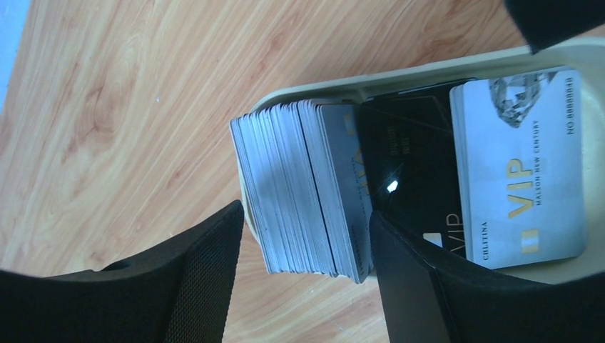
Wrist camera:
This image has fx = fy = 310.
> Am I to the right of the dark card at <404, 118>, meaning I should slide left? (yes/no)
No.
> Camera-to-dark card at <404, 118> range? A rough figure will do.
0.15 m.
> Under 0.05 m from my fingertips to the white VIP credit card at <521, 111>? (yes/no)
No.
